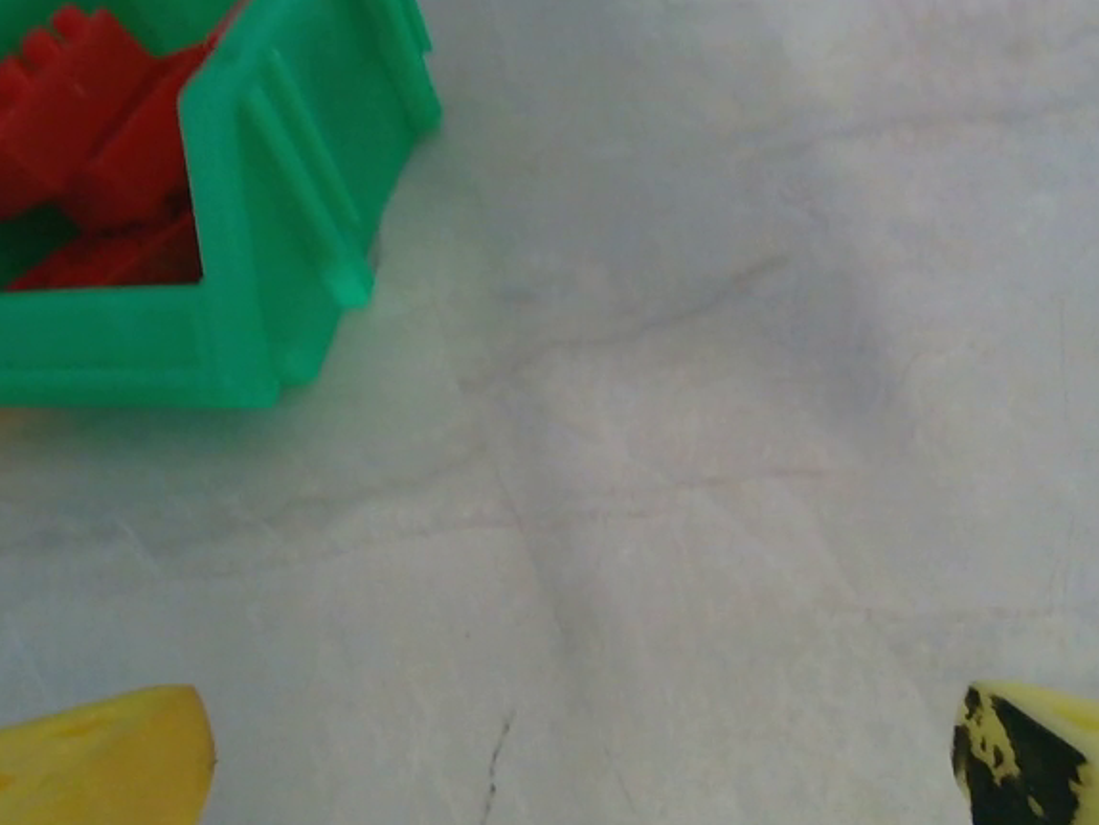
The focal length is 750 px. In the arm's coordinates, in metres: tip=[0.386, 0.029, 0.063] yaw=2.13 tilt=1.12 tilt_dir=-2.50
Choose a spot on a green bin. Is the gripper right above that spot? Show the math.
Green bin: at (313, 102)
Going straight down, the gripper lands at: (633, 813)
Error right in the image ≈ -0.070 m
Error up in the image ≈ 0.164 m
Image right, in the arm's axes = (cos(yaw), sin(yaw)) = (cos(2.13), sin(2.13)) = (-0.531, 0.848)
Image up, in the arm's axes = (-sin(yaw), cos(yaw)) = (-0.848, -0.531)
Move = error right * image right + error up * image up = -0.070 * (-0.531, 0.848) + 0.164 * (-0.848, -0.531) = (-0.102, -0.146) m
Target = tip + move = (0.386, 0.029) + (-0.102, -0.146) = (0.284, -0.117) m
Length of the move = sqrt((-0.102)^2 + (-0.146)^2) = 0.178 m
Lined up (within 0.02 m)? 0.178 >= 0.02, so no
